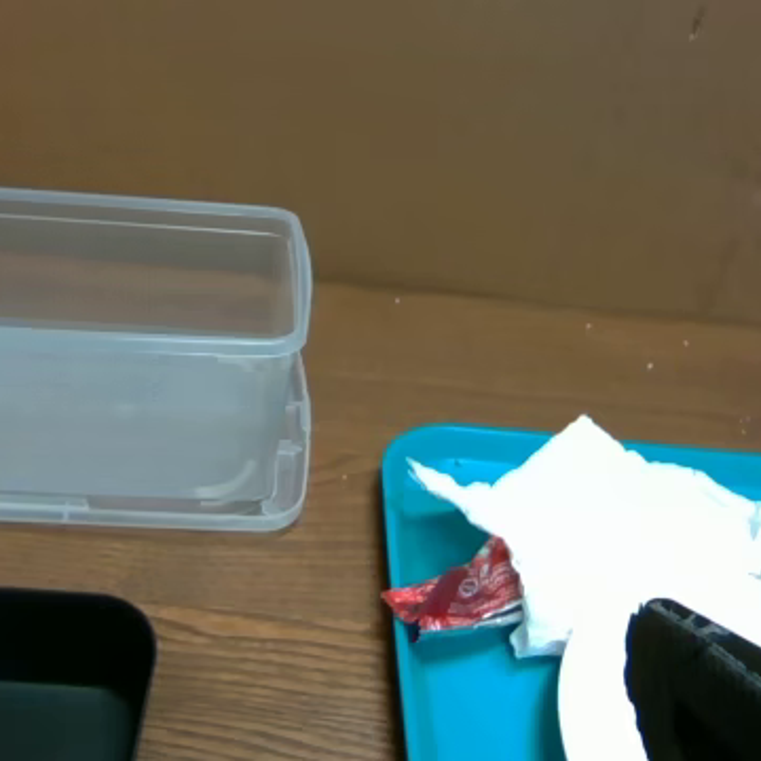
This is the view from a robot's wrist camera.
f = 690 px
- Could you tell me how far to the left or right the white napkin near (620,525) is from the fingers in inches? Roughly is fine.
= right 6
- how far in front of the tool tip is the white napkin, along the approach
[inches] Roughly is fine. Digits only.
= 8
